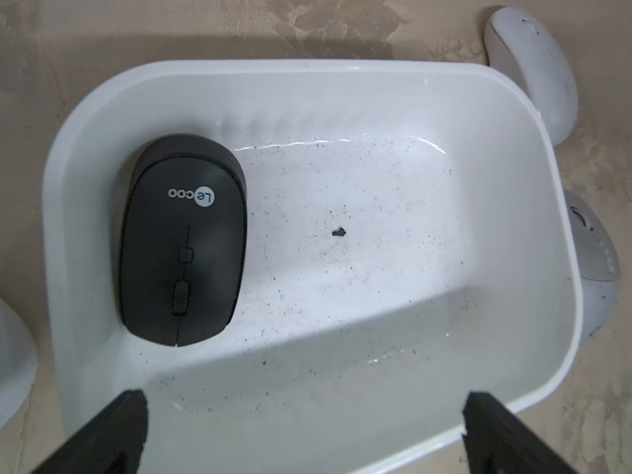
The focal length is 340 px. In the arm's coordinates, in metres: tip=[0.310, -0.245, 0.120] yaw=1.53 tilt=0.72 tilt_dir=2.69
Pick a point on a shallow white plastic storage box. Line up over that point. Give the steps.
Shallow white plastic storage box: at (412, 311)
Going straight down, the gripper lands at: (250, 347)
Offset right in the picture ≈ 0.105 m
Offset up in the picture ≈ 0.014 m
Picture right, in the arm's axes = (cos(yaw), sin(yaw)) = (cos(1.53), sin(1.53)) = (0.041, 0.999)
Picture up, in the arm's axes = (-sin(yaw), cos(yaw)) = (-0.999, 0.041)
Move = offset right × picture right + offset up × picture up = 0.105 × (0.041, 0.999) + 0.014 × (-0.999, 0.041) = (-0.010, 0.105) m
Target = tip + move = (0.310, -0.245) + (-0.010, 0.105) = (0.300, -0.140) m
Length of the move = √((-0.010)² + 0.105²) = 0.105 m
Lined up already (within 0.02 m)? 0.105 ≥ 0.02, so no
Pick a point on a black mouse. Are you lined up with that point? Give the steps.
Black mouse: at (183, 240)
Going straight down, the gripper lands at: (250, 347)
Offset right in the picture ≈ -0.037 m
Offset up in the picture ≈ 0.050 m
Picture right, in the arm's axes = (cos(yaw), sin(yaw)) = (cos(1.53), sin(1.53)) = (0.041, 0.999)
Picture up, in the arm's axes = (-sin(yaw), cos(yaw)) = (-0.999, 0.041)
Move = offset right × picture right + offset up × picture up = -0.037 × (0.041, 0.999) + 0.050 × (-0.999, 0.041) = (-0.051, -0.035) m
Target = tip + move = (0.310, -0.245) + (-0.051, -0.035) = (0.259, -0.280) m
Length of the move = √((-0.051)² + (-0.035)²) = 0.062 m
Lined up (within 0.02 m)? 0.062 ≥ 0.02, so no
